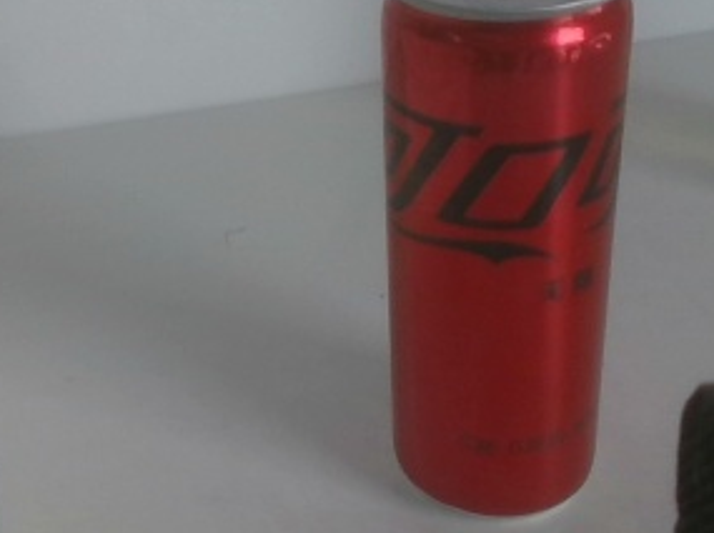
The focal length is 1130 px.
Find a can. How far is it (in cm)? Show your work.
Pixel: (504, 218)
Endpoints: (387, 223), (612, 223)
Span in pixels = 612 - 387 = 225 px
Actual span ≈ 5.3 cm
Depth = focal length * actual span / span in pixels = 1130 * 5.3 / 225 = 26.6 cm
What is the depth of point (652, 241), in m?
0.443
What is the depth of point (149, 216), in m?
0.483
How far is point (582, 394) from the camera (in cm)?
29.6
